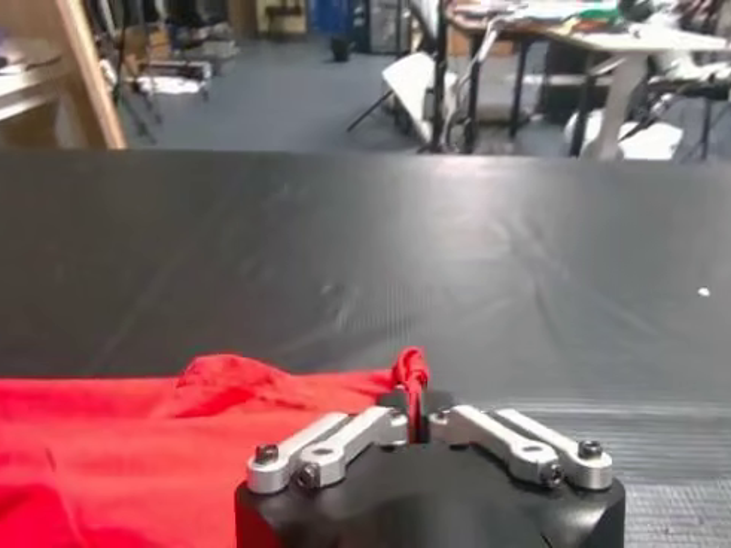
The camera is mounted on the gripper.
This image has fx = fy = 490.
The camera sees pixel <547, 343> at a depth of 266 mm.
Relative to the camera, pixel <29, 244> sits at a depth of 370 mm.
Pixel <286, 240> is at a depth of 370 mm.
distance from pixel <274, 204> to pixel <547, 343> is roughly 254 mm
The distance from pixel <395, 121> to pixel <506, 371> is 3440 mm.
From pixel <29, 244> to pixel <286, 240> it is 189 mm.
